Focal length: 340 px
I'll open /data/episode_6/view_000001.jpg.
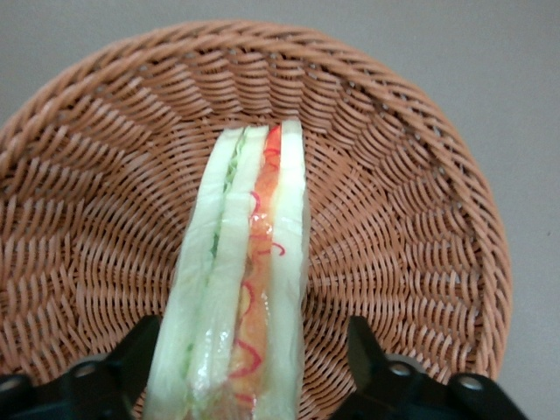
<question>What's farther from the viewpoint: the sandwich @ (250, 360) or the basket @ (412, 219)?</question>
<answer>basket</answer>
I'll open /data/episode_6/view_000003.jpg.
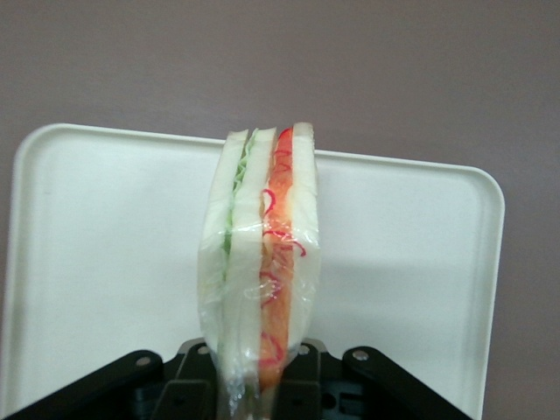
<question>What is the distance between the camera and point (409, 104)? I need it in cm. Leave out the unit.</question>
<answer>28.2</answer>
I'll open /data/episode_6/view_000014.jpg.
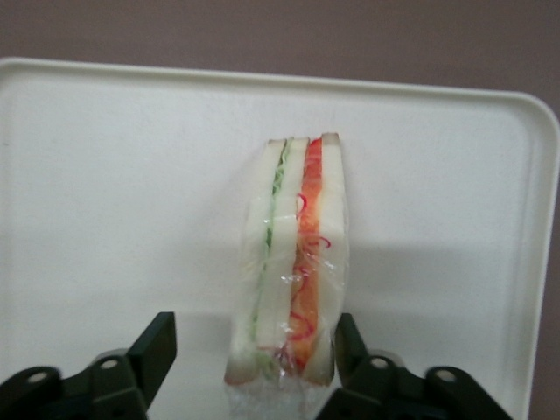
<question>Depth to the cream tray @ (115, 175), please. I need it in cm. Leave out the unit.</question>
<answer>22.3</answer>
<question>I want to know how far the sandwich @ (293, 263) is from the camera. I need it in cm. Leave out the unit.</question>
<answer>14.3</answer>
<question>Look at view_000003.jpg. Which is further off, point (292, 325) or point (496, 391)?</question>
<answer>point (496, 391)</answer>
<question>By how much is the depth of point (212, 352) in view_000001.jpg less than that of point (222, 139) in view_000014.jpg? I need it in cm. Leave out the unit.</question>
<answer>11.6</answer>
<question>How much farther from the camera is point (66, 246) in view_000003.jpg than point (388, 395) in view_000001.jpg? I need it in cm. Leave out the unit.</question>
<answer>16.6</answer>
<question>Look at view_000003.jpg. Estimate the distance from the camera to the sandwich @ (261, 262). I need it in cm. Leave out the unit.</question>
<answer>11.7</answer>
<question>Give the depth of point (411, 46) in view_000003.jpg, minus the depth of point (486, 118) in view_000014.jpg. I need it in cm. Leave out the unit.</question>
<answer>5.5</answer>
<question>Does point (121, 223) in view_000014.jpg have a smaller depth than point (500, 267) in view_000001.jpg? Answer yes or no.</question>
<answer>no</answer>
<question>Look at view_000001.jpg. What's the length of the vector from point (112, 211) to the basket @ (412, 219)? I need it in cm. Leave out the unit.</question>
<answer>18.7</answer>
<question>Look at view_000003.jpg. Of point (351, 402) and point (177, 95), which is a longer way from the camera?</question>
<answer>point (177, 95)</answer>
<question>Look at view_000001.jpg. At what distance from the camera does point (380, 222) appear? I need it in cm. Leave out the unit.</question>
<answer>21.6</answer>
